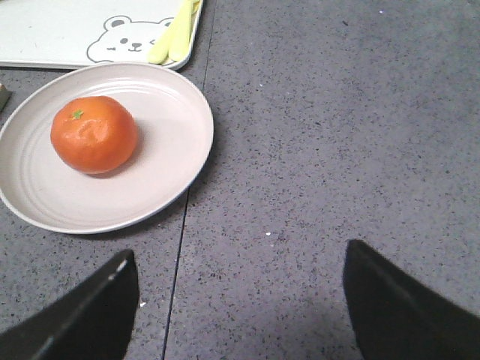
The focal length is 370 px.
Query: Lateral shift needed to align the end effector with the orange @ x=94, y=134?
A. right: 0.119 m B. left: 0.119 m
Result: B.
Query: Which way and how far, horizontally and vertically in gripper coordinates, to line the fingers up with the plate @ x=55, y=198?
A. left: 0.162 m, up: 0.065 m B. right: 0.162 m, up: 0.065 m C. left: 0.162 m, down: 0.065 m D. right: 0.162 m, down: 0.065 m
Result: C.
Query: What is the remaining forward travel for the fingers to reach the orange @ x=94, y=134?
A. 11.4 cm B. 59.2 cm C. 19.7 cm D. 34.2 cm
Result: C.
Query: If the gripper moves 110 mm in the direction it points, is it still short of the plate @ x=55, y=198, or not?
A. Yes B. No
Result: A.
